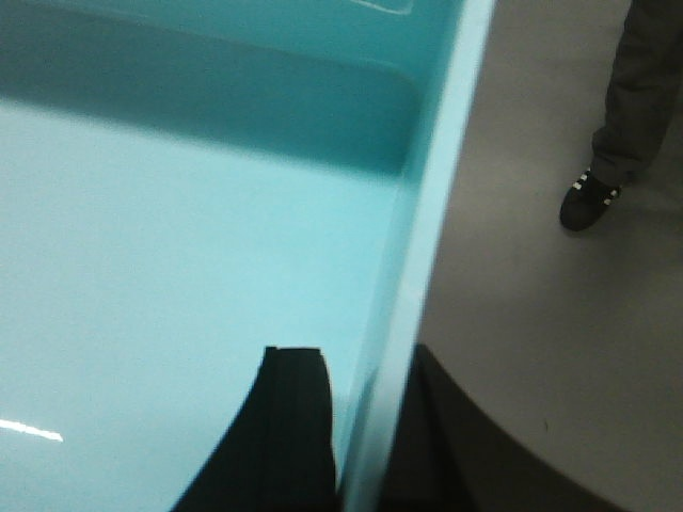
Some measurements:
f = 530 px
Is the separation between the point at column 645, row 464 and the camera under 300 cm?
Yes
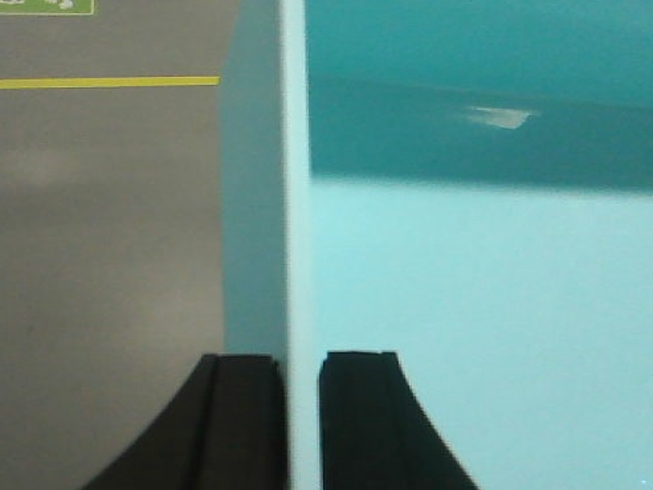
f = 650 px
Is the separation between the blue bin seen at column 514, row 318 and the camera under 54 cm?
Yes
